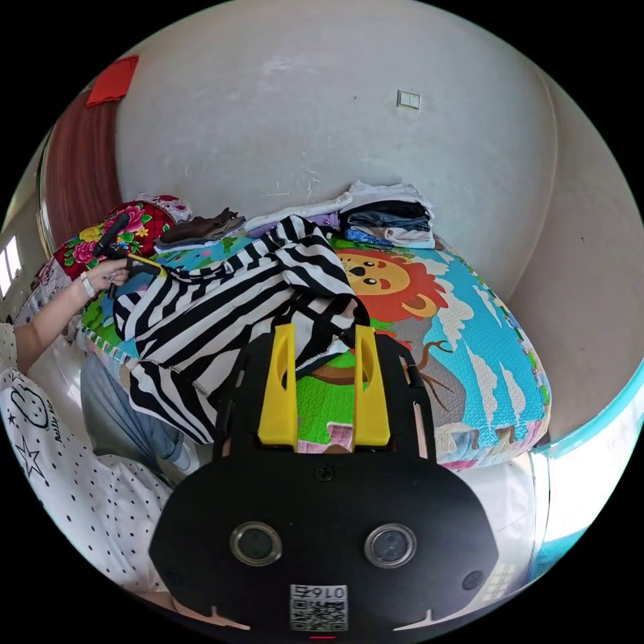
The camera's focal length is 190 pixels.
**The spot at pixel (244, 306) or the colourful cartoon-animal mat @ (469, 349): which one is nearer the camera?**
colourful cartoon-animal mat @ (469, 349)

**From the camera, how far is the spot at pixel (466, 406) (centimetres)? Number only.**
23.9

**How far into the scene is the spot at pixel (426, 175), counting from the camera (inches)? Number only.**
30.8

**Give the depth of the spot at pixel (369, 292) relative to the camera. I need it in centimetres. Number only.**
46.1

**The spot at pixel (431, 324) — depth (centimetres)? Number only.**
37.3

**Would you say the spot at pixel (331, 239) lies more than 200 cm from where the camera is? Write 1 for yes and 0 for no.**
0

